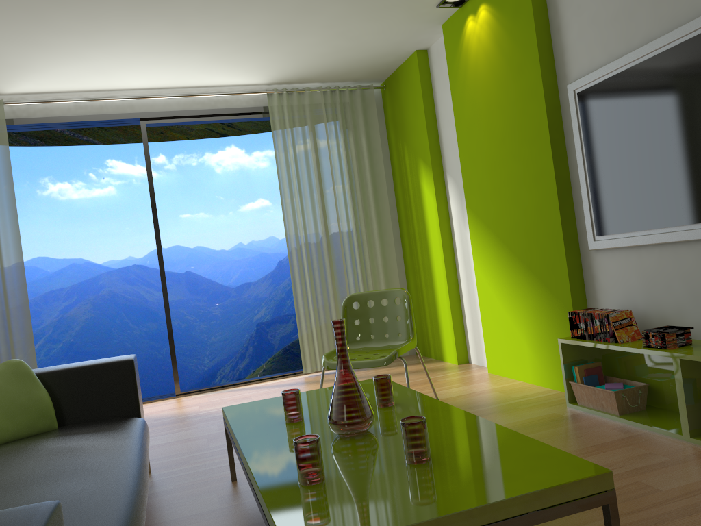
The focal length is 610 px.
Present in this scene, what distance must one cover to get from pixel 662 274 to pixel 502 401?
3.96ft

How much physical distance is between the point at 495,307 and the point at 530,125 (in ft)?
4.34

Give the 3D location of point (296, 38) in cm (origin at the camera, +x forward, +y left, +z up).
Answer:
(446, 40, 165)

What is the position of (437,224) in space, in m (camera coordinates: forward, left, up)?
(5.08, -0.72, 0.32)

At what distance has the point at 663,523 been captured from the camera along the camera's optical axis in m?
1.90

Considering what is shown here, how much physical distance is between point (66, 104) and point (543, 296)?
4.10 m

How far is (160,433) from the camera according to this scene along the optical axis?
4.00 meters

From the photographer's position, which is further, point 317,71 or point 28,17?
point 317,71

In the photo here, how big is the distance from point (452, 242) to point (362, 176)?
3.80ft

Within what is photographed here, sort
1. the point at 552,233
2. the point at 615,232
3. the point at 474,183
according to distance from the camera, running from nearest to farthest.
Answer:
the point at 615,232, the point at 552,233, the point at 474,183

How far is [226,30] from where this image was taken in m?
4.15

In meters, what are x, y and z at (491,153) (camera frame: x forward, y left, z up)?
(4.13, -0.96, 0.75)

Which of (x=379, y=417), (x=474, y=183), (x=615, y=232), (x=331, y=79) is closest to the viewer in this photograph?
(x=379, y=417)

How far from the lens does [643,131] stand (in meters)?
2.93

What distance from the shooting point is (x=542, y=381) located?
3.88 m

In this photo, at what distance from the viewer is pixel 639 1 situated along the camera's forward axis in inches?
114

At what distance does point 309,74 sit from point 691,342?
3.77 metres

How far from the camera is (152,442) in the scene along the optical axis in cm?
379

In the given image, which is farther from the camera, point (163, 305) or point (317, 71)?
point (163, 305)

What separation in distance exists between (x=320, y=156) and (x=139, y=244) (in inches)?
259

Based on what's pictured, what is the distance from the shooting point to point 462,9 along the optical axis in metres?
4.25

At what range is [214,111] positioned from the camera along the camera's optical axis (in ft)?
17.8

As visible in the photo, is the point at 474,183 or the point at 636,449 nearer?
the point at 636,449
